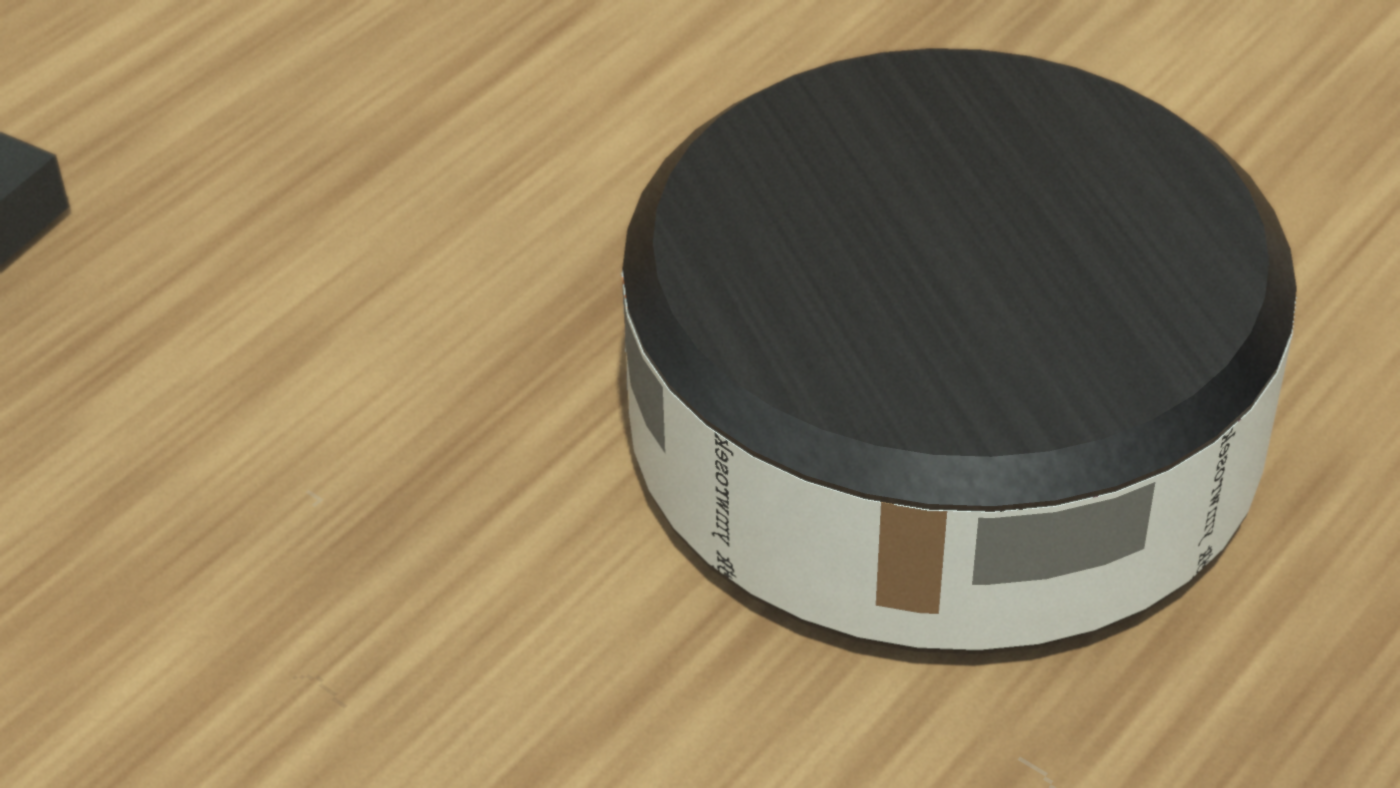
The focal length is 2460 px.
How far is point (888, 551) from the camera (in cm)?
29.0
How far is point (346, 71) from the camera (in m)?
0.392
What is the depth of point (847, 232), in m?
0.310
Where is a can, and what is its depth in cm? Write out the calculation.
Pixel: (954, 348)
Edge pixels: (626, 351), (1288, 351)
Apparent size = 1288 - 626 = 662 px
Physical size ≈ 8.1 cm
Distance from the camera = focal length * physical size / apparent size = 2460 * 8.1 / 662 = 30.1 cm
